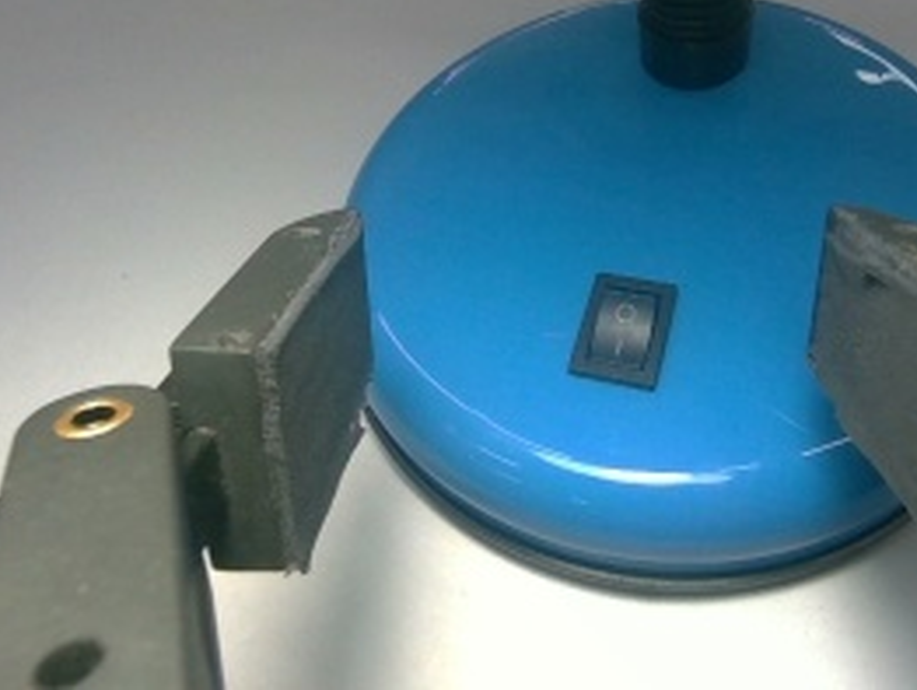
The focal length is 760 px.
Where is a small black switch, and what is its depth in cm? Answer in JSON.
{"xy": [628, 309], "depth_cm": 13.7}
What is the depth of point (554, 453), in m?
0.126
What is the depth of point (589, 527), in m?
0.125
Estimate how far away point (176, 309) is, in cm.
18.1
